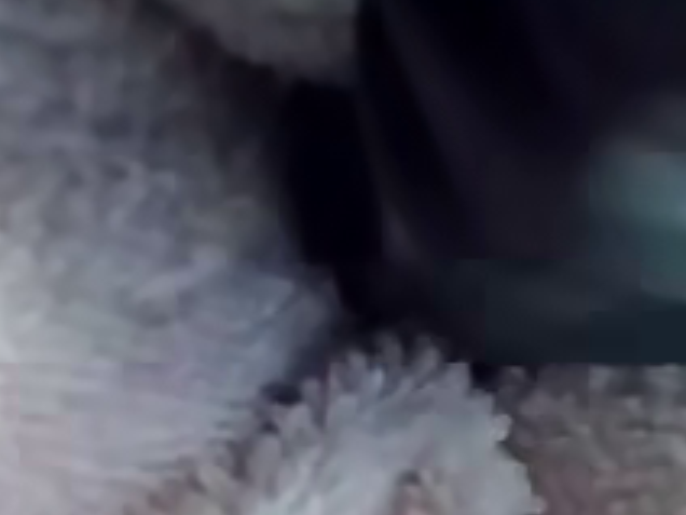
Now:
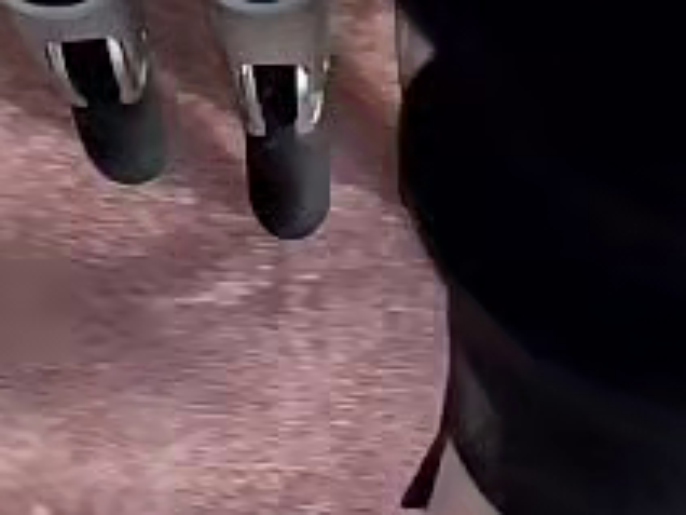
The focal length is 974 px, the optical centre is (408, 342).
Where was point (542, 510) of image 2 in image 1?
on the gripper
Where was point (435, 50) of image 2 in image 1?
on the gripper
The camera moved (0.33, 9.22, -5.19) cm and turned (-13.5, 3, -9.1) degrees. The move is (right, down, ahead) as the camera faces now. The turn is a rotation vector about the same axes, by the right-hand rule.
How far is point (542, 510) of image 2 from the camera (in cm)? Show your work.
Same point in image 1: it moves with the camera, so can't triangulate
Estimated depth ≈ 8.4 cm
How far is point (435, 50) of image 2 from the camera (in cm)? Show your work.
Same point in image 1: it moves with the camera, so can't triangulate
Estimated depth ≈ 7.2 cm
